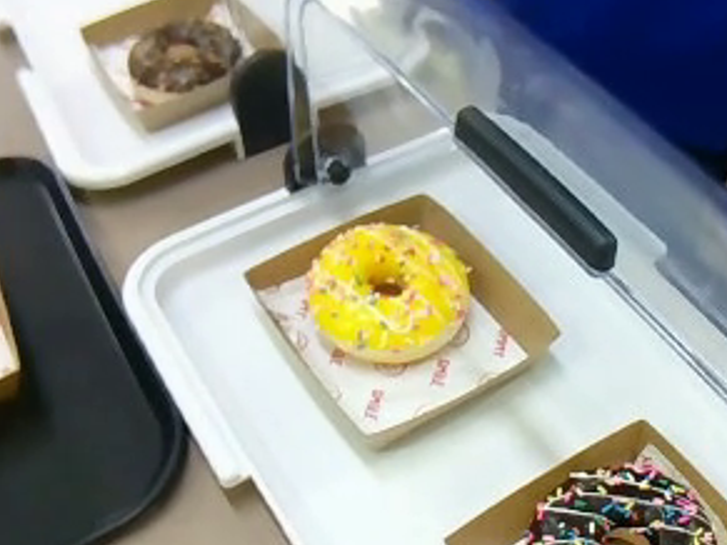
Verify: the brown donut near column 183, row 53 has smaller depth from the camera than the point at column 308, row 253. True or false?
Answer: false
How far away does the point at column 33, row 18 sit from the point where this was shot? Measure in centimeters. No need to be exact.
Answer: 81 centimeters from the camera.
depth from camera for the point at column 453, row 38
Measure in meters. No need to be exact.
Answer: 0.45 meters.
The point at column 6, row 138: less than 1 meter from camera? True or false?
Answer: true
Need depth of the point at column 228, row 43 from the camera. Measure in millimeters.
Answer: 718 millimeters, roughly.
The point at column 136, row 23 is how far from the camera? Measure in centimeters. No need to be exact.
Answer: The depth is 77 centimeters.
